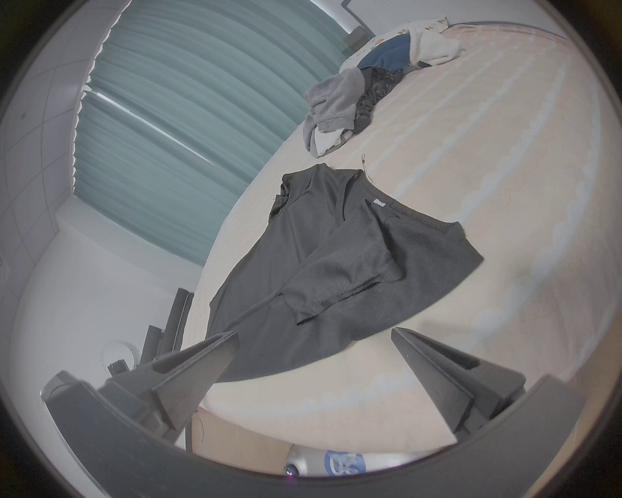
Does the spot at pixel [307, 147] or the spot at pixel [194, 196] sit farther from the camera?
the spot at pixel [194, 196]

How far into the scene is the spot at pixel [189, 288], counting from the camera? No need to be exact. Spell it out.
two hundred thirteen centimetres

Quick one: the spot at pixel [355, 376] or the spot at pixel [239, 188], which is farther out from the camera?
the spot at pixel [239, 188]

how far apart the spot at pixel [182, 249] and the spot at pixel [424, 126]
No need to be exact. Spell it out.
two hundred seventy-seven centimetres

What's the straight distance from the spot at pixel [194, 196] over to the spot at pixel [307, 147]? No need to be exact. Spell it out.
one hundred sixty-seven centimetres

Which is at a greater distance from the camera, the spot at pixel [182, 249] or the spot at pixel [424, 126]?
the spot at pixel [182, 249]

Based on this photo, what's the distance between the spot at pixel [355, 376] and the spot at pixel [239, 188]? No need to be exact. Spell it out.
one hundred seventy-nine centimetres

